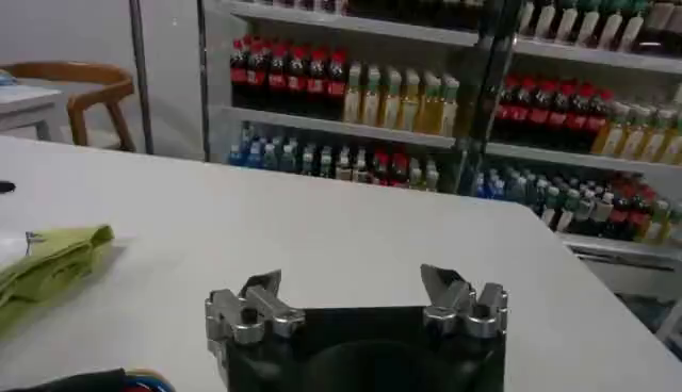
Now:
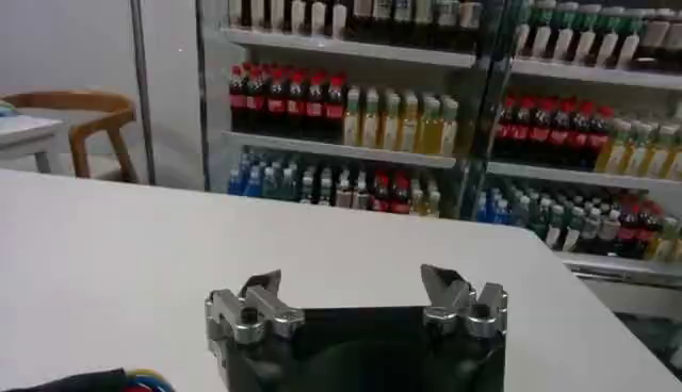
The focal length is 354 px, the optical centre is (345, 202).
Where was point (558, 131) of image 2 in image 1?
[558, 113]
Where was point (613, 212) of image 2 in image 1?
[606, 194]
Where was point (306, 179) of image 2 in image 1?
[306, 156]
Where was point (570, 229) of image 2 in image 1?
[565, 210]
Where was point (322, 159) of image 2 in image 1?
[322, 136]
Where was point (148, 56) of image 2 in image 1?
[146, 28]
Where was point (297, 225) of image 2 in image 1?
[301, 196]
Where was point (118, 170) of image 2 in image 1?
[117, 144]
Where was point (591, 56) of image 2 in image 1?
[594, 38]
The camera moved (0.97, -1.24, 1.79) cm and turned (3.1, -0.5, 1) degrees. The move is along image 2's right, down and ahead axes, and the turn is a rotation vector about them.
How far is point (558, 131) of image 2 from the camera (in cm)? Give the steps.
In image 1: (558, 113)
Lens distortion: small
With the camera's turn undone = (558, 113) rotated by (-3.1, 0.5, -1) degrees = (558, 129)
Shift in y = 129 − 131 = -2 px, too small to triangulate
Depth ≈ 127.2 cm
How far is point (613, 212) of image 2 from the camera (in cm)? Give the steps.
In image 1: (606, 194)
Lens distortion: small
With the camera's turn undone = (606, 194) rotated by (-3.1, 0.5, -1) degrees = (611, 209)
Shift in y = 209 − 212 = -3 px, too small to triangulate
Depth ≈ 137.6 cm
